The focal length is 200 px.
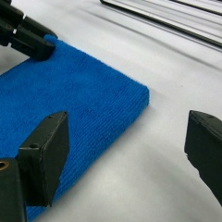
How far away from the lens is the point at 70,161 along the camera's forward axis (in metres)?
0.12

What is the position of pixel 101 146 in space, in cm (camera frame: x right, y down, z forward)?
(-0.7, 2.6, 14.9)

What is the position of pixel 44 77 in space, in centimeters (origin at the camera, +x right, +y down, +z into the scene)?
(-6.6, -3.4, 20.1)

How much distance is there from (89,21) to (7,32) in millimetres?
108

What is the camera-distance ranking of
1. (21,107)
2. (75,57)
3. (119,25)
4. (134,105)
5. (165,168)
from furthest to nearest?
(119,25) → (75,57) → (21,107) → (134,105) → (165,168)

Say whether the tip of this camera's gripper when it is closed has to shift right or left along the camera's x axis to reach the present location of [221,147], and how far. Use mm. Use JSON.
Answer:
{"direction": "right", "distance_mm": 32}

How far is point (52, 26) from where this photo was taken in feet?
0.91

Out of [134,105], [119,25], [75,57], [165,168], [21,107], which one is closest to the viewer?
[165,168]

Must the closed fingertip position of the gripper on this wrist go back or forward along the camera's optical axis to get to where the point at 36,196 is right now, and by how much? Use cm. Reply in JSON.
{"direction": "back", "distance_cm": 4.3}

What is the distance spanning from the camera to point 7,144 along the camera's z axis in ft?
0.52

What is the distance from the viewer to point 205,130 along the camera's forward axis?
0.08 m

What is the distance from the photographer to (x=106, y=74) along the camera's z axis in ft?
0.60

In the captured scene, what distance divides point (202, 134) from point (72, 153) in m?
0.08

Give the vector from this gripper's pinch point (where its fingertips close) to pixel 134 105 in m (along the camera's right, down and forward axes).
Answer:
(0.011, -0.011, 0.048)

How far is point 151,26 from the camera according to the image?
0.23m

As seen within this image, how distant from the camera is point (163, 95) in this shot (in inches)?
6.88

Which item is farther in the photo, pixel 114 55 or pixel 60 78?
pixel 114 55

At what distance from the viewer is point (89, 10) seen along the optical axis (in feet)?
0.92

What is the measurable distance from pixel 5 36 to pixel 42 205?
0.18 metres

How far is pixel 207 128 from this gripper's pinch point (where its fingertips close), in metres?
0.04

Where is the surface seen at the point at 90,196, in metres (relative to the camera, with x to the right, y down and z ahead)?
(-0.014, 0.059, 0.139)

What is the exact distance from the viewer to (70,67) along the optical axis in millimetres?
200

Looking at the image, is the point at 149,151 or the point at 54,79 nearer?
the point at 149,151

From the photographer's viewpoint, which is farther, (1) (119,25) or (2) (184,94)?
(1) (119,25)

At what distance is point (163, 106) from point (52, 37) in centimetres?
14.6

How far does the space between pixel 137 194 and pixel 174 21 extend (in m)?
0.19

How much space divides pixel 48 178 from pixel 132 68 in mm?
152
